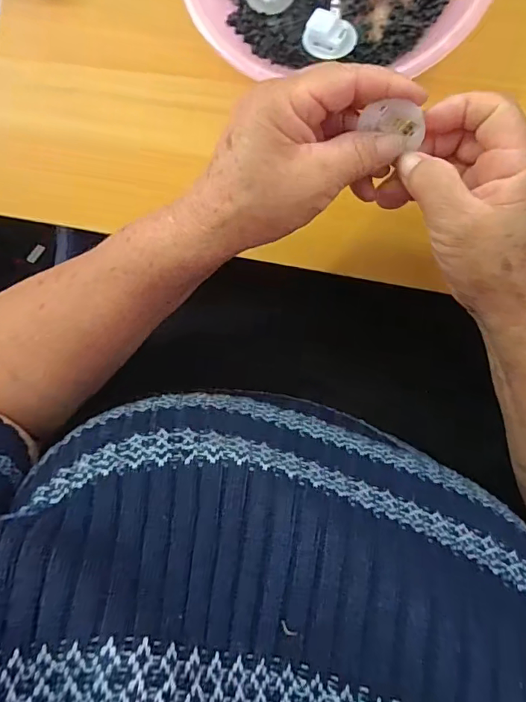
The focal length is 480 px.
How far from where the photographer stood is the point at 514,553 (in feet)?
0.63

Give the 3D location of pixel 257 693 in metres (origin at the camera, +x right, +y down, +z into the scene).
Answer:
(0.001, 0.092, 0.160)

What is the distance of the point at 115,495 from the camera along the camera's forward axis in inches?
7.04

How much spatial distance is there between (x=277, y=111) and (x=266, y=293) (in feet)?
1.16

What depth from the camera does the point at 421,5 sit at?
248 millimetres

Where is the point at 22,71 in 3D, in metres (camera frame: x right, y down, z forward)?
(-0.171, -0.204, 0.339)

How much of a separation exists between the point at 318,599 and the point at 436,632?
0.04 m

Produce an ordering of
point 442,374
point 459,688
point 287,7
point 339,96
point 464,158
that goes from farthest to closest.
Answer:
1. point 442,374
2. point 287,7
3. point 464,158
4. point 339,96
5. point 459,688

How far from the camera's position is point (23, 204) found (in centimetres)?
38.6

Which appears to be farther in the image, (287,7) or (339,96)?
(287,7)

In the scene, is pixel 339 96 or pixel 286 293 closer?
pixel 339 96

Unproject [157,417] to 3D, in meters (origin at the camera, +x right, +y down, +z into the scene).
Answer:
(-0.040, 0.022, 0.210)

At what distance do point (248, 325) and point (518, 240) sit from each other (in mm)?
380

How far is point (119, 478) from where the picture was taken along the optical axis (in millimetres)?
183

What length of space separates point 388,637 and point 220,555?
0.06m

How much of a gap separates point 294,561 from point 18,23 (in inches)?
14.84

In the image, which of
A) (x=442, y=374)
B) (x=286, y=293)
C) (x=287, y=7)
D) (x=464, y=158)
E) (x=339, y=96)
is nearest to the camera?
(x=339, y=96)

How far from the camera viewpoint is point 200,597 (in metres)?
0.16

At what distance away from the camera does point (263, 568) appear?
0.564ft

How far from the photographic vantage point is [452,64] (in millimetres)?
275

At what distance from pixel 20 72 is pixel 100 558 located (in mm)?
338

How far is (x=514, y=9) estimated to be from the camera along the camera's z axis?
252 millimetres

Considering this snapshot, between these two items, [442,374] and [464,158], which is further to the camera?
[442,374]
